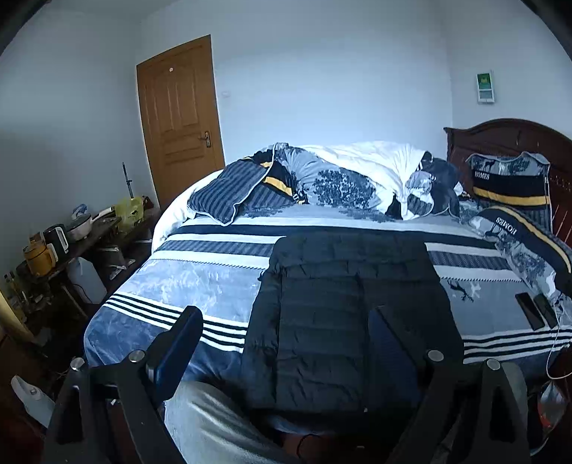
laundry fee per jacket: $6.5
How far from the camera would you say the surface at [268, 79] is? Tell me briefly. I'd estimate 1.85 m.
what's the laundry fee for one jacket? the laundry fee is $6.5 per jacket.
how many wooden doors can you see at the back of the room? just one
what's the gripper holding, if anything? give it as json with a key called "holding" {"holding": null}
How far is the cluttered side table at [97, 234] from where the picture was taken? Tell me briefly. About 1.23 m.
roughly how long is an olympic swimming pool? 50 metres
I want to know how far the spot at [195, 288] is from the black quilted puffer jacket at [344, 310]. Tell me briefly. roughly 0.46 m
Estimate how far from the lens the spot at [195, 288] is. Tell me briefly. About 0.67 m from the camera.
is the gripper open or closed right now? the gripper is open, with a wide gap between its two dark fingers.
